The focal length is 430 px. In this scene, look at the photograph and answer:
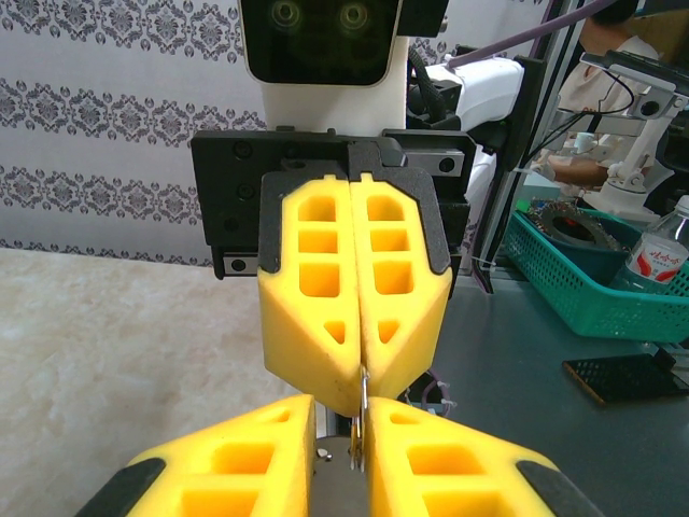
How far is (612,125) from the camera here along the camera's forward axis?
693 mm

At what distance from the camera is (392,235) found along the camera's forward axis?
120 mm

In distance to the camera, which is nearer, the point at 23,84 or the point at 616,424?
the point at 616,424

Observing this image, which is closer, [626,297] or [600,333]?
[626,297]

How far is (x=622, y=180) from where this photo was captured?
116.5cm

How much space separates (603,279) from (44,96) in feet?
3.118

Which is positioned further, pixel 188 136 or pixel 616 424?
pixel 188 136

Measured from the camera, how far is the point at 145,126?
0.639 metres

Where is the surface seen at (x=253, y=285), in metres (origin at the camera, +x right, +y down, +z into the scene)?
(-0.130, 0.037, 0.661)

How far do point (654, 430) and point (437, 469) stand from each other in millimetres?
603

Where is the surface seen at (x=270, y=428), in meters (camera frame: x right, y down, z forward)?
(-0.012, 0.030, 0.075)

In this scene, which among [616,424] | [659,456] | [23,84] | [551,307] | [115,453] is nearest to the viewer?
[115,453]

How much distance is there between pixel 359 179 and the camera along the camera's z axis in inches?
5.18

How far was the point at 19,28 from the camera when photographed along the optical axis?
56.8 cm

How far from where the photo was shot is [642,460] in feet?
1.557

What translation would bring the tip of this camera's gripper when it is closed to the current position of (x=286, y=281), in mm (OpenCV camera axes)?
(-13, -29, 12)

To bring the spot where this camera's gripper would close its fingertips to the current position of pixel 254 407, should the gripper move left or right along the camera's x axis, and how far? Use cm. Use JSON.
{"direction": "left", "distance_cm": 9.1}

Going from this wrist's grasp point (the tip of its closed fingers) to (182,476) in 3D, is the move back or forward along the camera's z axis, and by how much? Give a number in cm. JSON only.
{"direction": "back", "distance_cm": 3.3}

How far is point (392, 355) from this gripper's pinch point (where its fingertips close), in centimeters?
1.8

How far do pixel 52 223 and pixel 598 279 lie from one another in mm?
952

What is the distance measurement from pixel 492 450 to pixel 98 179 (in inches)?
29.62

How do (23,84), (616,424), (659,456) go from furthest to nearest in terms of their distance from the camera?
(23,84) → (616,424) → (659,456)

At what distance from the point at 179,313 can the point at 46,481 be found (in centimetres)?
25.0

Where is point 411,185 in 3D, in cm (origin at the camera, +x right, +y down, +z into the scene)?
(2.3, -2.4, 13.1)

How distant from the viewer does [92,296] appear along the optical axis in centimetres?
58.1

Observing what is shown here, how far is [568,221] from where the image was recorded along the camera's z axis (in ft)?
2.685

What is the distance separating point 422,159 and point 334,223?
6.0 centimetres
